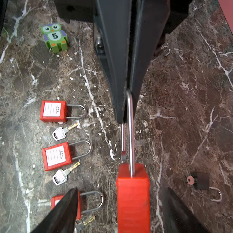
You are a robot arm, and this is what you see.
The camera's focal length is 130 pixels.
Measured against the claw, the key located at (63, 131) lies left.
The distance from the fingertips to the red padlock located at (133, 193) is two centimetres.
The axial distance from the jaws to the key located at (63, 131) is seventeen centimetres.
